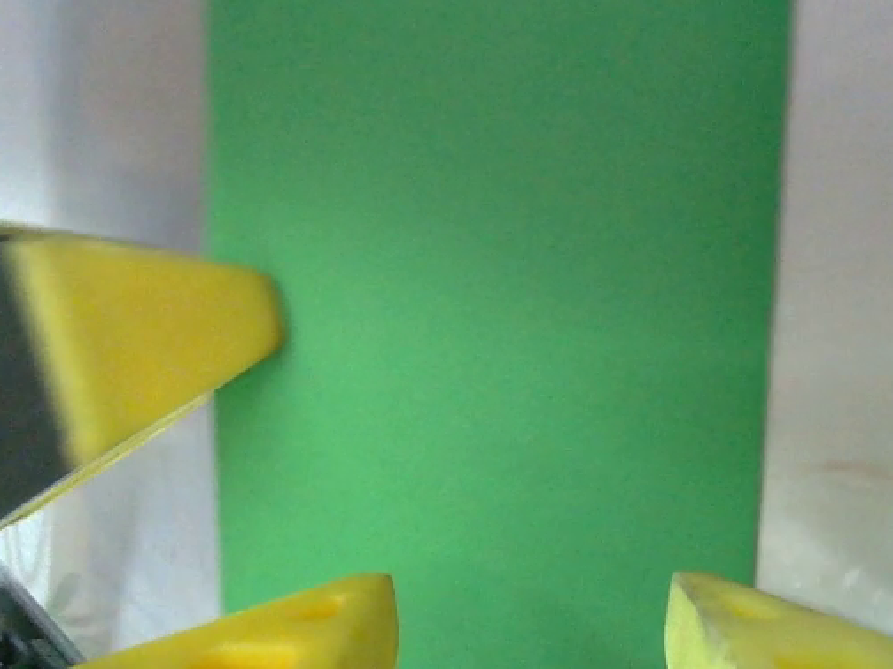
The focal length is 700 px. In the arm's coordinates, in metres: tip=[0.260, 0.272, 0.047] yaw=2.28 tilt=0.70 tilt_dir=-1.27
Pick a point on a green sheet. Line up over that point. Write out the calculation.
Green sheet: at (496, 149)
Where the gripper would land: (657, 521)
Error right in the picture: about -0.035 m
Error up in the picture: about 0.064 m
Picture right, in the arm's axes = (cos(yaw), sin(yaw)) = (cos(2.28), sin(2.28)) = (-0.651, 0.759)
Picture up, in the arm's axes = (-sin(yaw), cos(yaw)) = (-0.759, -0.651)
Move = error right * picture right + error up * picture up = -0.035 * (-0.651, 0.759) + 0.064 * (-0.759, -0.651) = (-0.026, -0.068) m
New position = tip + move = (0.260, 0.272) + (-0.026, -0.068) = (0.234, 0.204) m
Length of the move = sqrt((-0.026)^2 + (-0.068)^2) = 0.073 m
Lined up before moving (within 0.02 m)? 0.073 >= 0.02, so no
